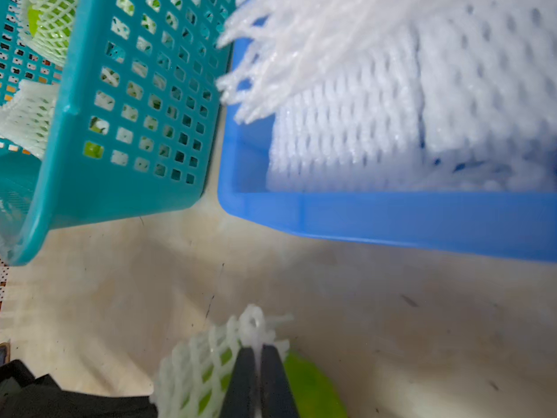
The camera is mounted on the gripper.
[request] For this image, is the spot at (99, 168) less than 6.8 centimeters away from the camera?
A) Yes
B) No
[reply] B
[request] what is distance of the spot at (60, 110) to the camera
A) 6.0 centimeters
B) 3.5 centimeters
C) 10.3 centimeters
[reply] C
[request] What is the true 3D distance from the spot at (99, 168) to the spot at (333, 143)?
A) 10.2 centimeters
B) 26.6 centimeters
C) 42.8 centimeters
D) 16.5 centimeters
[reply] A
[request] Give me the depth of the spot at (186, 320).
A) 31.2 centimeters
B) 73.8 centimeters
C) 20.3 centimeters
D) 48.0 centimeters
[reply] C
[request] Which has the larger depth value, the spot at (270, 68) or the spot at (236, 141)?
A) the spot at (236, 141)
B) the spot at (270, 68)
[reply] A
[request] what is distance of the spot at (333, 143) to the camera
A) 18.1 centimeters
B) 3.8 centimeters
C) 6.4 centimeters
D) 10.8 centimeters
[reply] D
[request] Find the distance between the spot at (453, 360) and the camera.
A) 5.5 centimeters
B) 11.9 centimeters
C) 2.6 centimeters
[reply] B
